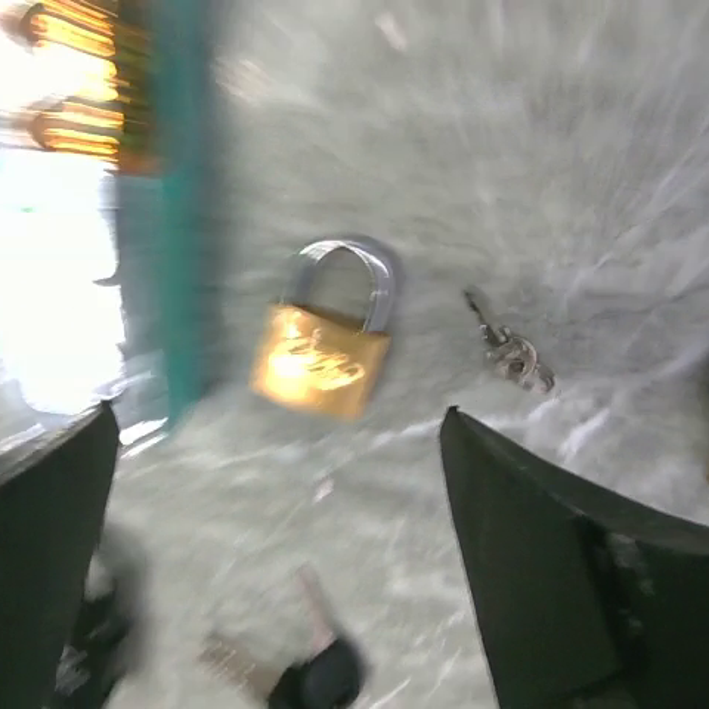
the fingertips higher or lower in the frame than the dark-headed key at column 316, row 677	higher
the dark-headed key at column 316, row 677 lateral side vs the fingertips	right
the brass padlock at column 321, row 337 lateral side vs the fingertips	right
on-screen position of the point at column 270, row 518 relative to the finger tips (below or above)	below
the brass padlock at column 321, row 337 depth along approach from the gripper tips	0.038 m
